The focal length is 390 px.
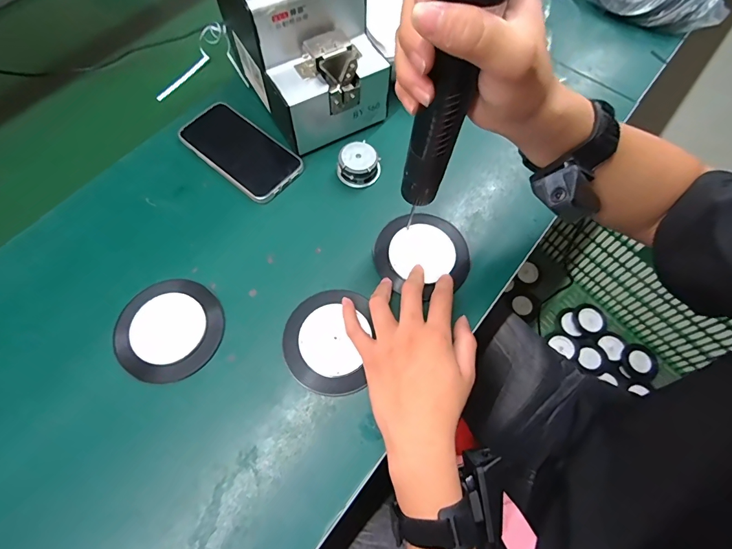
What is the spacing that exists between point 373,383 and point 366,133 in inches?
11.45

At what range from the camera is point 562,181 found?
28.4 cm

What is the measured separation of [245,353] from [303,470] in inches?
4.65

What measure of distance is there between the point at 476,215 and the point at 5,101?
63.2 cm

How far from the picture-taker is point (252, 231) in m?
0.426

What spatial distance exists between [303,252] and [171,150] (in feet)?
0.694

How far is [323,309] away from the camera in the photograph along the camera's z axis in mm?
387

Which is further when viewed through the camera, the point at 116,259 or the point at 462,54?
the point at 116,259

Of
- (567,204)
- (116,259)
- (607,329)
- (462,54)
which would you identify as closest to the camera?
(462,54)

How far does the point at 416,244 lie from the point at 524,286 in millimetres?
889

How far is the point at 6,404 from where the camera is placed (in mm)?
354

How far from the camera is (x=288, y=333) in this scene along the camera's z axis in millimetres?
380

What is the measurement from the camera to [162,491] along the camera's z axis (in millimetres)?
328

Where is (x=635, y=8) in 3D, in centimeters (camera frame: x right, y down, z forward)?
(38.9, -38.5, 56.6)

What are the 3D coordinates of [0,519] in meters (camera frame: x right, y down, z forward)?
(-0.293, 0.197, 0.314)

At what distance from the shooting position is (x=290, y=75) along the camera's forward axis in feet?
1.349

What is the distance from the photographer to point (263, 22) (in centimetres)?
37.1

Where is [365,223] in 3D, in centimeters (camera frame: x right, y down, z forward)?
(-0.1, -5.7, 43.5)

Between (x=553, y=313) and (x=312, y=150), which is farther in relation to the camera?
(x=553, y=313)

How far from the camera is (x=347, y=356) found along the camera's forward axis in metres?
0.368

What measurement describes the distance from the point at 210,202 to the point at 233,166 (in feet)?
0.166

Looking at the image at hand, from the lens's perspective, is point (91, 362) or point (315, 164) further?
point (315, 164)

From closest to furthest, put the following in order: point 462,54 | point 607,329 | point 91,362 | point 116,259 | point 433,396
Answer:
point 462,54, point 433,396, point 91,362, point 116,259, point 607,329
